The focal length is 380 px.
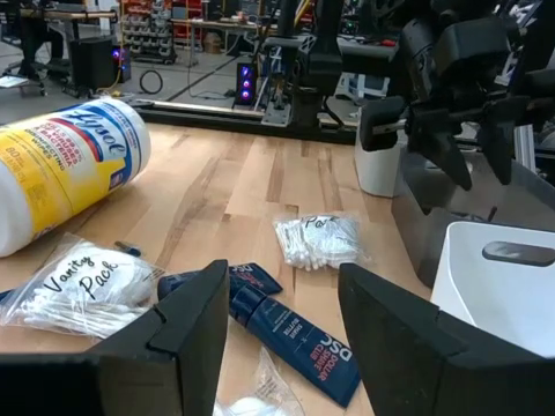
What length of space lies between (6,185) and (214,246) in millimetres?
192

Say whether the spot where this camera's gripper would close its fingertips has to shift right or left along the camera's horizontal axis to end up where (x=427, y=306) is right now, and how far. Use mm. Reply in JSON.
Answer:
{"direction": "right", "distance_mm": 28}

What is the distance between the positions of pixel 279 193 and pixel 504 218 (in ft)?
0.88

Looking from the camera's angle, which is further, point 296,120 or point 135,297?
point 296,120

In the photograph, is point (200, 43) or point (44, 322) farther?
point (200, 43)

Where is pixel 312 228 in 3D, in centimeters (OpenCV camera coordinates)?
(3.5, 2.1, 39.0)

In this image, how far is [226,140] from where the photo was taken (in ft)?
2.06

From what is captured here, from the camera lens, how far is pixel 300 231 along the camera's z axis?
39.1 cm

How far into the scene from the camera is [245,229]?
418 mm

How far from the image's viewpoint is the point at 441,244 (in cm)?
34.8

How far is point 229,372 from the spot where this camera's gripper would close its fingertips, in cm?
17.5

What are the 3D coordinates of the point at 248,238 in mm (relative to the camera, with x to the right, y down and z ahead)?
(-33, 33, 406)

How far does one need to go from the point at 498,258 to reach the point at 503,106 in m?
0.13

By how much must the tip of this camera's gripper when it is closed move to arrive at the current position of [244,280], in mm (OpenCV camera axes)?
(-31, 42, 213)

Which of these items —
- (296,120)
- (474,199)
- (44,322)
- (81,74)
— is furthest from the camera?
(81,74)

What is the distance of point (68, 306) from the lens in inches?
9.71

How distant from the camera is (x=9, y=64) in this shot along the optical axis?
3.38 meters

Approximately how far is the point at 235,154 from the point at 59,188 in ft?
0.96

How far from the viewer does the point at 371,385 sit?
8.6 cm

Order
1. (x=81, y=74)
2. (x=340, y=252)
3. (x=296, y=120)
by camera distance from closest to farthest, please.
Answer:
1. (x=340, y=252)
2. (x=296, y=120)
3. (x=81, y=74)

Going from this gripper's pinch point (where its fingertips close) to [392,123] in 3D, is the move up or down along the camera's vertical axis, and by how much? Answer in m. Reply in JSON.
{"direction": "up", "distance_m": 0.106}

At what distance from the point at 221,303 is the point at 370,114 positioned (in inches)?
13.25

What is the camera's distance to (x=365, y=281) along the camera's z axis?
3.65 inches

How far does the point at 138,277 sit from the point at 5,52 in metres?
4.28

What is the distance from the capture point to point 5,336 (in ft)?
0.84

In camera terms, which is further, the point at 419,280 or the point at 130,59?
the point at 130,59

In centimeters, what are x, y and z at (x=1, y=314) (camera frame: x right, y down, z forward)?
(-19.7, 7.7, 25.1)
